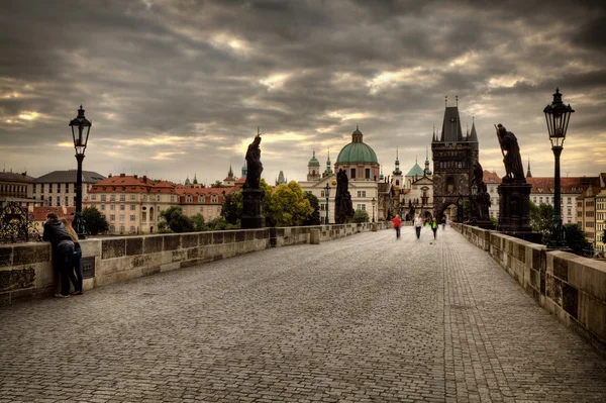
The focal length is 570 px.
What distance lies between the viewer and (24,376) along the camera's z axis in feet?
14.9

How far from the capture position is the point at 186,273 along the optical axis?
12336mm

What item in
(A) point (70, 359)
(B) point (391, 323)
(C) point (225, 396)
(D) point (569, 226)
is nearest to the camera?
(C) point (225, 396)

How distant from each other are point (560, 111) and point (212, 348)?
9.93 meters

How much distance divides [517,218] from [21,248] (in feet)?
53.3

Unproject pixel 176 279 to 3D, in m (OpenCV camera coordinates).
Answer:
(-2.49, 1.53, 11.17)

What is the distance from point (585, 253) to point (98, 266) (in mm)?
75961

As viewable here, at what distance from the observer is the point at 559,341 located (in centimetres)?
596

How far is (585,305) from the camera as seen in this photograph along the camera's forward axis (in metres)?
5.82

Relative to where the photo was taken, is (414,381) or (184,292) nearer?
(414,381)

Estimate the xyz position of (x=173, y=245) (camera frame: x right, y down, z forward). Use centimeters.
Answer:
(-299, 102, 1310)

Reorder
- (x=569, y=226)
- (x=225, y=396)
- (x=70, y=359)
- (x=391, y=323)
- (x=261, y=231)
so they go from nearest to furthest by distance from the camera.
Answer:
(x=225, y=396) → (x=70, y=359) → (x=391, y=323) → (x=261, y=231) → (x=569, y=226)

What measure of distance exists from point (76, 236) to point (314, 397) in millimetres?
6274

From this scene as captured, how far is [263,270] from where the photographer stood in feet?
42.6

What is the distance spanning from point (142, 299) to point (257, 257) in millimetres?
8487

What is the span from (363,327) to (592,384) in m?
2.62

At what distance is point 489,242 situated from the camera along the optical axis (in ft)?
66.2

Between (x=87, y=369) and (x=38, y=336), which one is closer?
(x=87, y=369)

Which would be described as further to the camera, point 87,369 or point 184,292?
point 184,292

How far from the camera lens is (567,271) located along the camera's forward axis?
21.6 ft

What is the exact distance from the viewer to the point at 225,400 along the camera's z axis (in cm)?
404

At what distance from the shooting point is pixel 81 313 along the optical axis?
23.9ft

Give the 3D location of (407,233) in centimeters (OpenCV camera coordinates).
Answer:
(840, 260, 4575)
